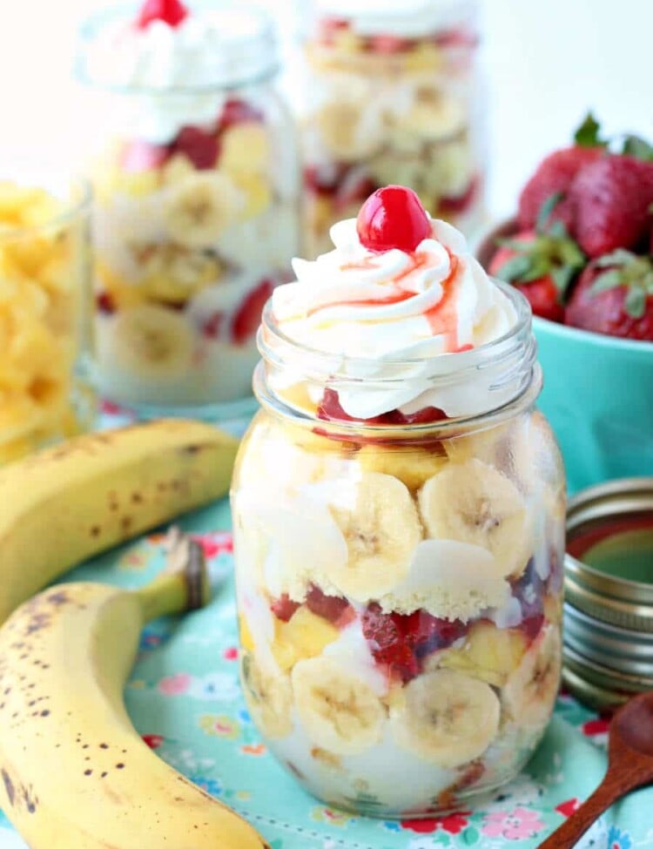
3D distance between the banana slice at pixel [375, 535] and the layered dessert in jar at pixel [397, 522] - 0.7 cm.
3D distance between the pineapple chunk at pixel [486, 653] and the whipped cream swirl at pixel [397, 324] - 8.6 cm.
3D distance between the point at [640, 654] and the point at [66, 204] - 25.7 cm.
